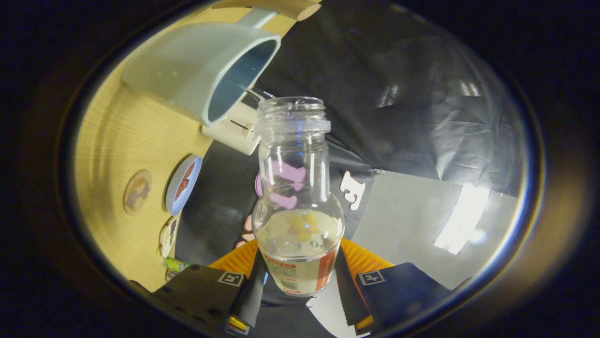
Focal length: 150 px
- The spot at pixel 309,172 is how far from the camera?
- 8.5 centimeters
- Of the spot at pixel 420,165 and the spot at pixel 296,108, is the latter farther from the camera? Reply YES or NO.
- NO
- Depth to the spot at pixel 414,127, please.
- 68.2 centimeters
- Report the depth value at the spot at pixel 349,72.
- 54.7 centimeters
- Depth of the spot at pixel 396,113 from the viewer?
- 67.1 centimeters
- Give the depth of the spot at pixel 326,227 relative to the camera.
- 8.7 centimeters
